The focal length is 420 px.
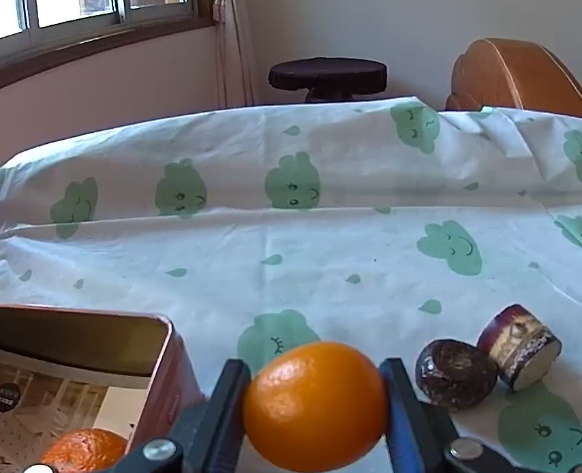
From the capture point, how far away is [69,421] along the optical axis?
0.167m

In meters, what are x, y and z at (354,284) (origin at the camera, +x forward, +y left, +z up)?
(0.246, -0.038, -0.029)

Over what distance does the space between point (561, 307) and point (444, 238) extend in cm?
10.0

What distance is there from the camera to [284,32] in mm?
2294

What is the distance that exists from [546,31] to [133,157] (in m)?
2.498

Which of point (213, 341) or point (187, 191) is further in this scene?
point (187, 191)

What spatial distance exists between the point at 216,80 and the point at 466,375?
2303 millimetres

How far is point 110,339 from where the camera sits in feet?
0.574

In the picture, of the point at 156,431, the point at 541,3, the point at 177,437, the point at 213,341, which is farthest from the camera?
the point at 541,3

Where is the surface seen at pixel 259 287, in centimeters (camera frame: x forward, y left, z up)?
(24.8, 1.9, -3.0)

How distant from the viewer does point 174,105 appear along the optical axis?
6.136 ft

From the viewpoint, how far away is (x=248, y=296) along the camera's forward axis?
241mm

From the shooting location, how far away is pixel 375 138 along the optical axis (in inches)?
13.58

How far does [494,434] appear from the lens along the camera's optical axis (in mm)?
151

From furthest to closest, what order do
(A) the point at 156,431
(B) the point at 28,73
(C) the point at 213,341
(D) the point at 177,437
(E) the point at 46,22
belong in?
(E) the point at 46,22 > (B) the point at 28,73 > (C) the point at 213,341 > (A) the point at 156,431 > (D) the point at 177,437

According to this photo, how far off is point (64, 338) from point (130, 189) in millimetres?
180

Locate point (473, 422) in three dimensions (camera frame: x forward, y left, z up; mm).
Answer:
(158, -80, -81)

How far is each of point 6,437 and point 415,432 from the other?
0.195 meters

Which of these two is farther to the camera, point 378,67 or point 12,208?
point 378,67

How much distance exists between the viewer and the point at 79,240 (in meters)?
0.301

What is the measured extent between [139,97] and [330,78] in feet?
2.855

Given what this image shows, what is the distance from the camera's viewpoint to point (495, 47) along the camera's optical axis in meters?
1.225

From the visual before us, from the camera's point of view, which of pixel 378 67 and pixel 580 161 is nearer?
pixel 580 161
